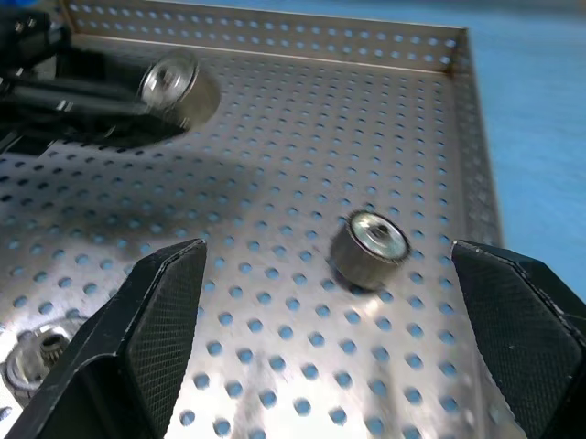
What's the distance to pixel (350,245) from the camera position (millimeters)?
approx. 168 millimeters
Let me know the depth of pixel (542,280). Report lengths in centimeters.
approx. 7.1 centimeters
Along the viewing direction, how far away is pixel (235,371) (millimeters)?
approx. 159 millimeters
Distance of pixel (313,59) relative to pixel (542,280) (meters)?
approx. 0.299 meters
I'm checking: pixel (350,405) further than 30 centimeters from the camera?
no
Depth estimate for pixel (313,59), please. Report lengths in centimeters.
approx. 32.3 centimeters
